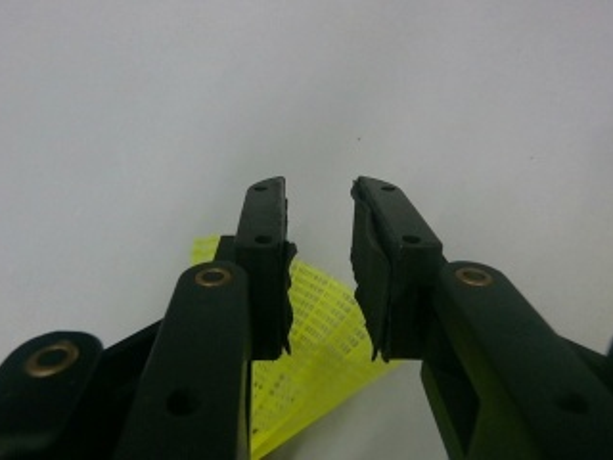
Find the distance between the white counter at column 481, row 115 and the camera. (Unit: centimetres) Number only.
15.8
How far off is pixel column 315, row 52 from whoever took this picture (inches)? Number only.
6.9
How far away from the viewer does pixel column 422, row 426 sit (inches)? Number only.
5.4
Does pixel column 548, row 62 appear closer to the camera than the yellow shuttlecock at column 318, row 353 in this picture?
No
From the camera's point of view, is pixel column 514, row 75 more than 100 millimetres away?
Yes
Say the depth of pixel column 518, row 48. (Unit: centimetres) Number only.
16.2
